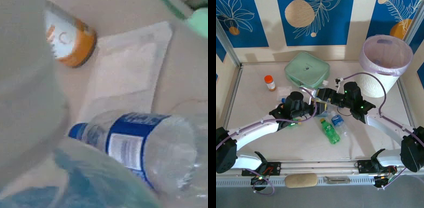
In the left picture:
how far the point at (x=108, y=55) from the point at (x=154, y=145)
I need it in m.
~0.185 m
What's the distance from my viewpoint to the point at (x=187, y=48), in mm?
~399 mm
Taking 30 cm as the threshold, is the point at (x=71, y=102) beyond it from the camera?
yes
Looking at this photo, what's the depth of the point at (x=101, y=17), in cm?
~51.2 cm
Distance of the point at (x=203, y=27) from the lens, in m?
~0.334 m
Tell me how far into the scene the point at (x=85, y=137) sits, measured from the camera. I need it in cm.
~36.7 cm
